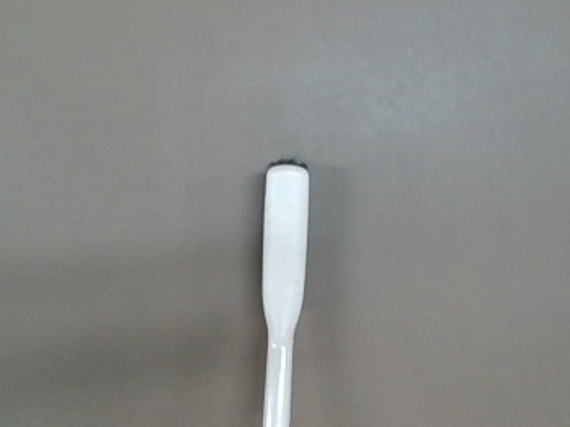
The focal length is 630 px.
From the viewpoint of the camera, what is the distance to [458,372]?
2.025 ft

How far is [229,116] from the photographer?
23.70 inches

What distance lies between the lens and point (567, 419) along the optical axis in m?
0.62

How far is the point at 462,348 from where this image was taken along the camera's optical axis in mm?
615

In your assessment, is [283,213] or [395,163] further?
[395,163]

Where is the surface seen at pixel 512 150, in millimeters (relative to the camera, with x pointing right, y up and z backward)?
(218, 60, -599)

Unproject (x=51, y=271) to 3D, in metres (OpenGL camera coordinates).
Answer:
(-0.229, -0.058, -0.617)

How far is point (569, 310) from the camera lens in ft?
2.00

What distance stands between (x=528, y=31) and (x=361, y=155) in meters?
0.20

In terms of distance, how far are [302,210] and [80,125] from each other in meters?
0.23

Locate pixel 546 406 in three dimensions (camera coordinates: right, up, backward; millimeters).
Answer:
(263, -195, -618)

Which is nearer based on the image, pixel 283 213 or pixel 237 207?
pixel 283 213

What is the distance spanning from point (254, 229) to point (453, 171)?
20.0 cm

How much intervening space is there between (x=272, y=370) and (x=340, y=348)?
81 millimetres

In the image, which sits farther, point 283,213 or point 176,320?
point 176,320

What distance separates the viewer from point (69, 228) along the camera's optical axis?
24.16 inches

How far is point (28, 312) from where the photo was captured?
0.62m

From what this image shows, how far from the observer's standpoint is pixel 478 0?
1.931 feet

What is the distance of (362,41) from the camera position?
1.948ft

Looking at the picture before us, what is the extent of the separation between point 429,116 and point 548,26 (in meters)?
0.14

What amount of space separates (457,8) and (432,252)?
0.23 m
